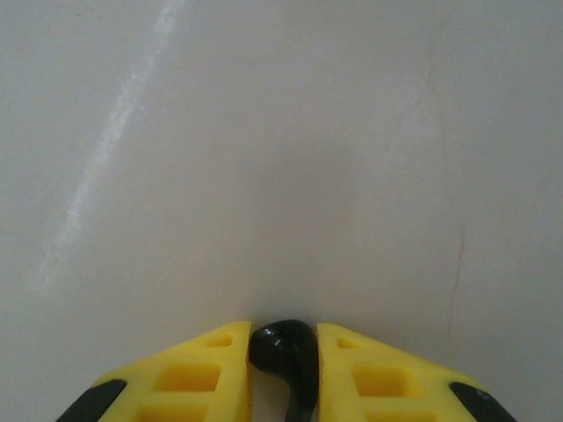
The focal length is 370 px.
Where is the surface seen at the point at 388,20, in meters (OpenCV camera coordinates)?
(0.026, -0.046, 0.088)

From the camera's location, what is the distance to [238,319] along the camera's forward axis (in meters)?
0.095

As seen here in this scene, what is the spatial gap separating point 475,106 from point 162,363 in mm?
90

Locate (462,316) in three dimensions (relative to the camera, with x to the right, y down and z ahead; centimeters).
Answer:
(4.6, 2.7, 9.3)

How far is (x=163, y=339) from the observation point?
0.096 m

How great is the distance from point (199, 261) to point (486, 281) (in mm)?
73

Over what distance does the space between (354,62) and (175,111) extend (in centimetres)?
4.6

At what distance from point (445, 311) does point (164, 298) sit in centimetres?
7.2

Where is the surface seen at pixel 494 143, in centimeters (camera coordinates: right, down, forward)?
(5.2, -1.7, 8.9)

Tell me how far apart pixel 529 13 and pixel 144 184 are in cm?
10.2

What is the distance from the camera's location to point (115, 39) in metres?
0.091

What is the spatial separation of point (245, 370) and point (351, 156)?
5.4 centimetres

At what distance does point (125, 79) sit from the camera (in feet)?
0.300

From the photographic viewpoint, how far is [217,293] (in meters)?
0.095

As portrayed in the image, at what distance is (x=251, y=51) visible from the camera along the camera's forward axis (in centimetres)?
9.0

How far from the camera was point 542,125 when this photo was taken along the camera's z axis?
89mm

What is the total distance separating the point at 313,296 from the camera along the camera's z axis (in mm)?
94

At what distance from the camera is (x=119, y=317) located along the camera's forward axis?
3.80 inches
